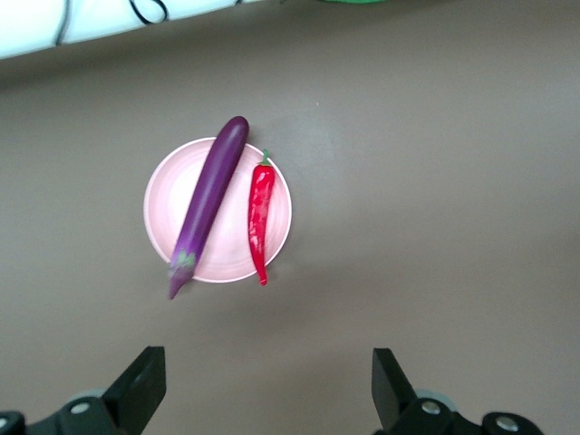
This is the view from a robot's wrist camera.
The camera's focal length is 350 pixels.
Prompt: Along the approach axis, how far is the pink plate at column 227, row 258 ahead of the jaws? In cm, please.
Response: 33 cm

Prompt: Euclidean distance, fingertips → the purple eggplant at column 228, row 145? In cm, please.
Response: 33 cm

Prompt: Where does the red chili pepper at column 265, row 174 sit relative to the end effector, in its frame, along all three axes? In cm, please.
Response: left by 3 cm, up by 10 cm and forward by 31 cm

Prompt: Estimate the left/right move needed to align the gripper with the pink plate at column 227, row 258. In cm, please.
Response: left by 8 cm

